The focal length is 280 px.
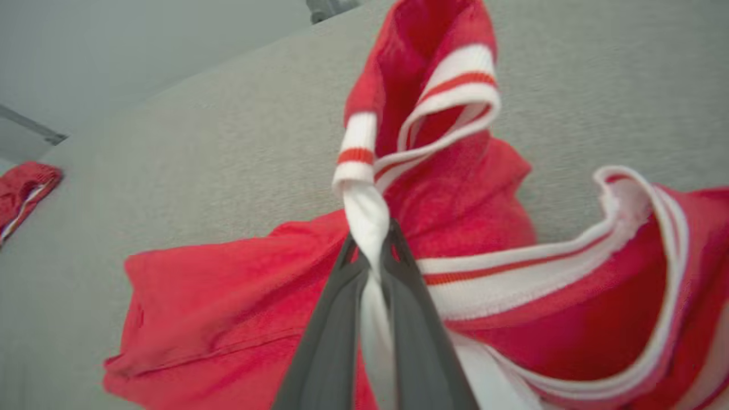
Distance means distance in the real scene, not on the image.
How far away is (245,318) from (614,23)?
13.61 inches

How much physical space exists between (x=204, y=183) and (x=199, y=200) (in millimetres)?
18

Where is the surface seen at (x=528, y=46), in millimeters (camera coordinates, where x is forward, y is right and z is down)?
(218, 130, -124)

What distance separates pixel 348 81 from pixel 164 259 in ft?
0.715

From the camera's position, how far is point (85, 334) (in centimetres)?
25.5

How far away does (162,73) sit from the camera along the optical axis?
2.288ft

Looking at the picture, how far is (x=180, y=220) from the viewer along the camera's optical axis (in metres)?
0.260

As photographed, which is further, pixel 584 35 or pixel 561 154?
pixel 584 35

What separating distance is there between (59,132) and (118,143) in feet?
2.798

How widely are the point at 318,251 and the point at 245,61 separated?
0.294 m

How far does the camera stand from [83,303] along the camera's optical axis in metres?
0.270

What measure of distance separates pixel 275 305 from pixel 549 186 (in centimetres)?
18.9

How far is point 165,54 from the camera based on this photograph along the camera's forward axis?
2.131 ft

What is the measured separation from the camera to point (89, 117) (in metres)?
0.819

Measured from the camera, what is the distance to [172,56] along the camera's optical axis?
0.655 m

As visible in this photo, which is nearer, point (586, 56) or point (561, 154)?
point (561, 154)

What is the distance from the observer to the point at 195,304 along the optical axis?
0.659ft

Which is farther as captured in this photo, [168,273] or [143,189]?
[143,189]

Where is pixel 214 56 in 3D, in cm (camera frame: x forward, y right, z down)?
(65.8, -35.5, -35.3)

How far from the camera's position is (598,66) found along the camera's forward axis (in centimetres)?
19.2

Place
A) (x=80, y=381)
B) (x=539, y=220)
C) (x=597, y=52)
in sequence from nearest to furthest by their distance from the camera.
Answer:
(x=539, y=220), (x=597, y=52), (x=80, y=381)

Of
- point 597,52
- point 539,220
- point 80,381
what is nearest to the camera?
point 539,220

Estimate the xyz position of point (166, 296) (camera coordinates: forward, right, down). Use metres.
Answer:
(0.211, -0.150, 0.071)
